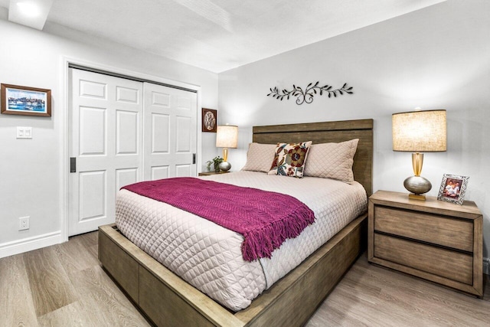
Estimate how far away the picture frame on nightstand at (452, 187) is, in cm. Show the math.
Edges: (456, 174), (449, 202)
Real span ≈ 23.7 cm
Apparent span = √((456 - 449)² + (202 - 174)²) = 29 px
Focal length ≈ 240 px
Distance from the camera = focal length · real span / apparent span = 240 · 23.7 / 29 = 196.1 cm
